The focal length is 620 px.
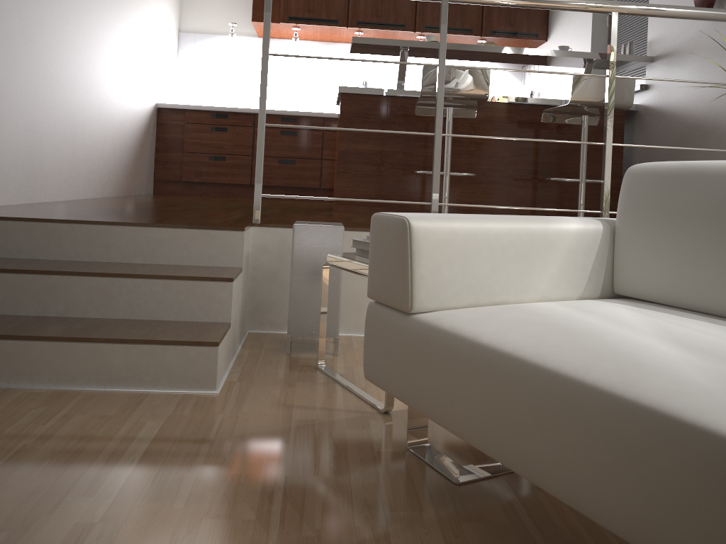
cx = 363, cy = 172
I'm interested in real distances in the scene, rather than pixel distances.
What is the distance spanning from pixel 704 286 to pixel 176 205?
2.95 meters

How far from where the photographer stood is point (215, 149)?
5.52m

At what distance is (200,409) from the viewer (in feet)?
5.58

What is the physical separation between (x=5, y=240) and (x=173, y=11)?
13.3 ft

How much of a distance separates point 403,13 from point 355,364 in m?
4.07

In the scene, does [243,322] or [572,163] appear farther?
[572,163]

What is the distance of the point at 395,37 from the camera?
5.91m

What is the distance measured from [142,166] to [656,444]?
192 inches

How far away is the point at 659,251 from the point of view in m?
1.47

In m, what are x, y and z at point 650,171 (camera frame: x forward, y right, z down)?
(1.58, 0.73, 0.00)

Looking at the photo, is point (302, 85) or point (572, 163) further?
point (302, 85)

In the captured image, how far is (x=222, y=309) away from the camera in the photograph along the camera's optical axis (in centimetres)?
209

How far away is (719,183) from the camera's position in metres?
1.40

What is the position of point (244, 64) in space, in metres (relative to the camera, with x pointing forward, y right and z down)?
(6.17, -1.17, -1.07)

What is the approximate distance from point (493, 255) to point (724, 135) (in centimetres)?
235

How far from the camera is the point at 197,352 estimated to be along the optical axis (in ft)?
6.02

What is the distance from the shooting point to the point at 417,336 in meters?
1.25

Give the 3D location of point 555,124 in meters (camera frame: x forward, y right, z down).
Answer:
(4.00, 1.24, -0.31)

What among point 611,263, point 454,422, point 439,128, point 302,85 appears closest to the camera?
point 454,422

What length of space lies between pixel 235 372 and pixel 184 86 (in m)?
4.56

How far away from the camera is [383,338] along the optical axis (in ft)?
4.47

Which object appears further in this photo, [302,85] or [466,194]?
[302,85]

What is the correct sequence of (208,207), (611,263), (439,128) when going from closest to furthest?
(611,263) < (439,128) < (208,207)
